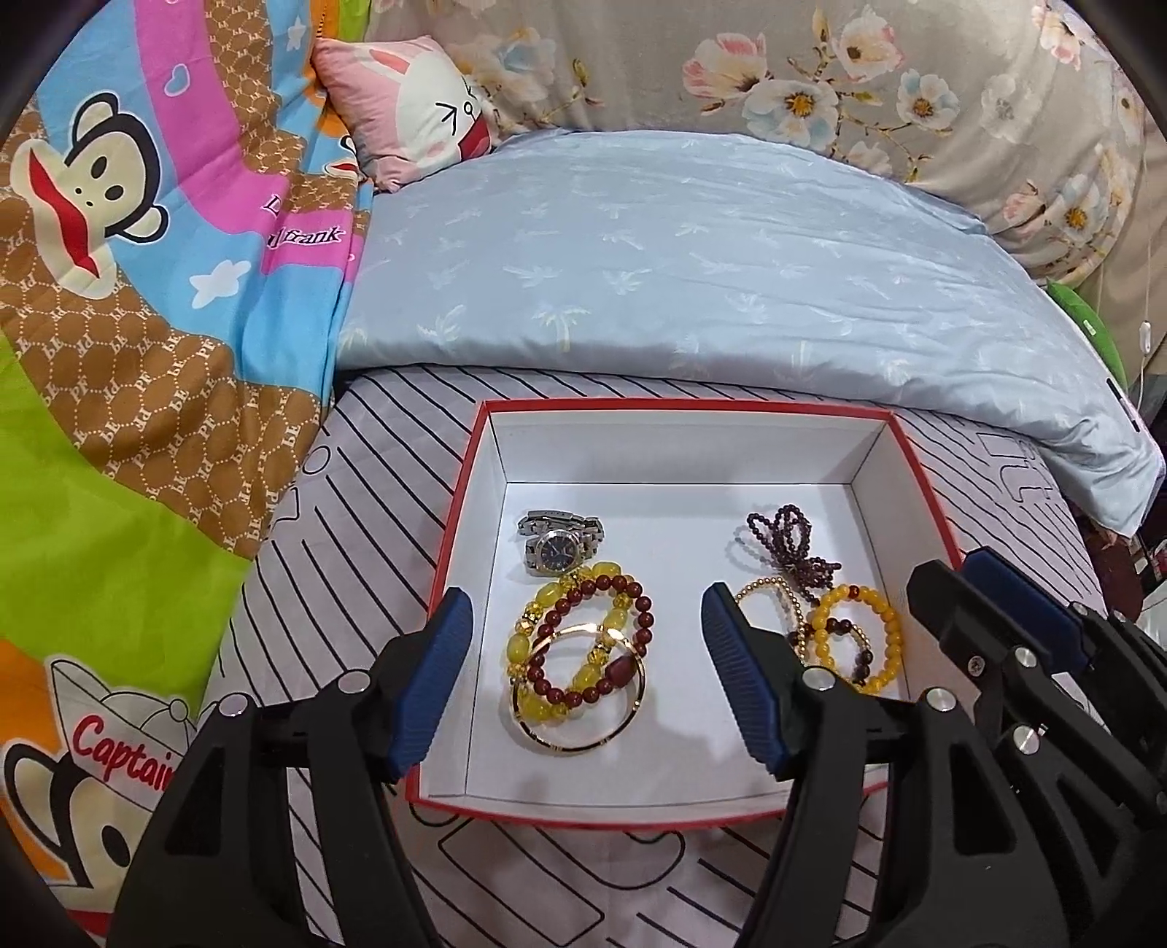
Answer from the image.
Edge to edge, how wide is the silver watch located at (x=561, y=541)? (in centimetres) 3.8
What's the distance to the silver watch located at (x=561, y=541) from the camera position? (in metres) 0.220
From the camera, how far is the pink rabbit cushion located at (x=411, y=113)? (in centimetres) 53.8
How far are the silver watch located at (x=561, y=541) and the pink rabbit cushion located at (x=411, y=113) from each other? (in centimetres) 77.4
